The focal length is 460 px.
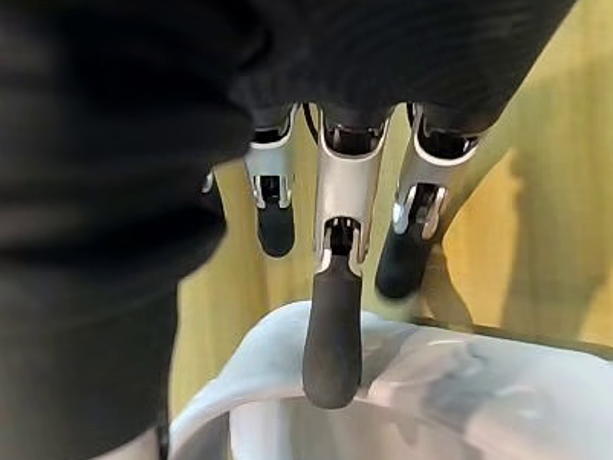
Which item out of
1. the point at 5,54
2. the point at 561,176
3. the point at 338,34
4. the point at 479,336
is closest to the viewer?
the point at 5,54

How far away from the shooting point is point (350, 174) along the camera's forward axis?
4.86 inches

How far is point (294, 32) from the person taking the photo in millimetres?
55

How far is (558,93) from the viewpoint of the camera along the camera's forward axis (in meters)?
0.114

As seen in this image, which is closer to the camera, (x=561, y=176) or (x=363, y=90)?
(x=363, y=90)

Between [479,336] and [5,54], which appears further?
[479,336]

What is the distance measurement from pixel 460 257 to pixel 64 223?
123 millimetres

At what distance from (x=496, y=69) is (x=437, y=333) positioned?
0.094 metres

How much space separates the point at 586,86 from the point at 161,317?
0.106m

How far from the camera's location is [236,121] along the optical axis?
0.187 feet

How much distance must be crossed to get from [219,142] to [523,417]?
0.323 feet

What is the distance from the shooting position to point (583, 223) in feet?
0.377

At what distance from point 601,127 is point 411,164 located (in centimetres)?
4.3

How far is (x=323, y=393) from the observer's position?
12.3 cm

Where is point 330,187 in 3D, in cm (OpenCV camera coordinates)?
(0.7, -1.2, 12.9)

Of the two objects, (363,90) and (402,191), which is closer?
(363,90)

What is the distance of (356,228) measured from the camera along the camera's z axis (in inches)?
5.39

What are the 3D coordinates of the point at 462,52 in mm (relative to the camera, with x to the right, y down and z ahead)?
(21, -24, 65)

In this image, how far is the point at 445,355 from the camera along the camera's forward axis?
0.135 m

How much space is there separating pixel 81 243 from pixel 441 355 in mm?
115

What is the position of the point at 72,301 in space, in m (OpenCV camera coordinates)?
(-0.024, 0.008, 0.048)

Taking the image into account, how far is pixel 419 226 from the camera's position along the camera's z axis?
14.2cm

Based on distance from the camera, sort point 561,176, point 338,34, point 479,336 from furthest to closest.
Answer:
point 479,336 → point 561,176 → point 338,34
